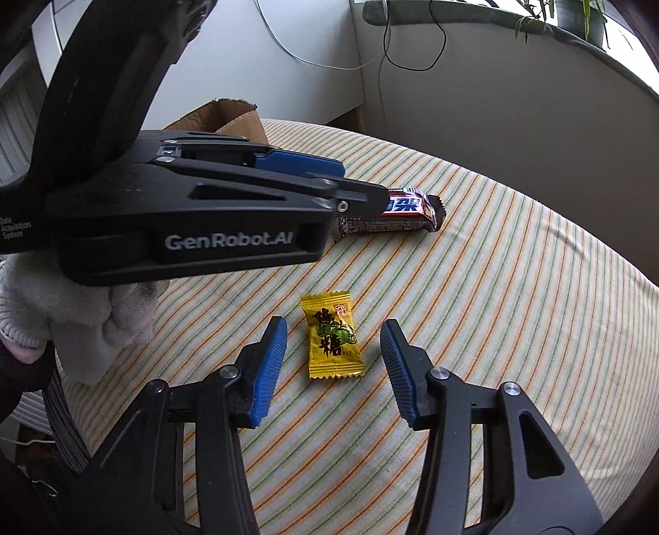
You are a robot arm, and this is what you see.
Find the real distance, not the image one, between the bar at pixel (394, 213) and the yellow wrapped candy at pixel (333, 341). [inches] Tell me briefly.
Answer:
My estimate is 3.3 in.
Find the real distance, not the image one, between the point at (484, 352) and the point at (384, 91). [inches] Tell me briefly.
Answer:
My estimate is 25.6 in.
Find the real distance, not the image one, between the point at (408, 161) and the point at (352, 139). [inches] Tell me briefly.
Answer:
My estimate is 2.8 in.
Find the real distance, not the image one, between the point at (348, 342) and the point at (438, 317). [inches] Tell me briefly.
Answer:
My estimate is 2.0 in.
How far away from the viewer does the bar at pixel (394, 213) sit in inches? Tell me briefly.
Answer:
The camera is 6.0 in from the bar at pixel (394, 213).
